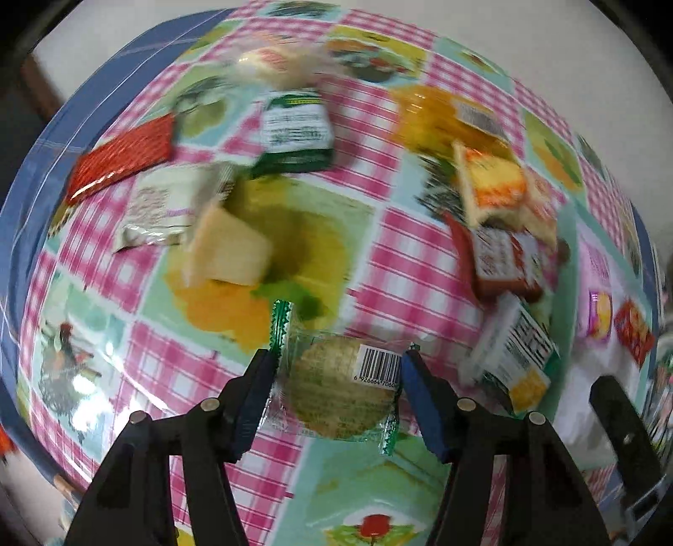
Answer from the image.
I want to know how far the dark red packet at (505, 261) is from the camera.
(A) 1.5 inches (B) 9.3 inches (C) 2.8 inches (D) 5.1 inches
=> (D)
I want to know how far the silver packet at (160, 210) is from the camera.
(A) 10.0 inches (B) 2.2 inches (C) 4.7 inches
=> (C)
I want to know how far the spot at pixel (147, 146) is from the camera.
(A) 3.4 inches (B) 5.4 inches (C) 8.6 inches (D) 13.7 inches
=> (B)
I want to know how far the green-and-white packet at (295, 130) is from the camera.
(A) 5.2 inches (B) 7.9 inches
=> (A)
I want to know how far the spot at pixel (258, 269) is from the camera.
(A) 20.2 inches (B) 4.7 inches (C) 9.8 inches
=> (B)
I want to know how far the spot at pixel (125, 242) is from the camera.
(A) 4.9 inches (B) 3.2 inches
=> (A)
